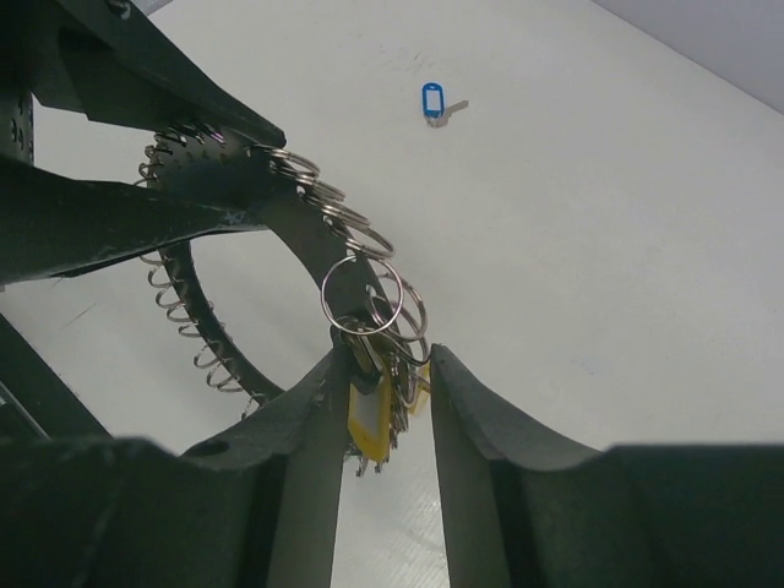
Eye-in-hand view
How far are you from the blue-tagged key? Measure from the fingertips.
(1) 92.6 cm
(2) 42.1 cm
Answer: 2
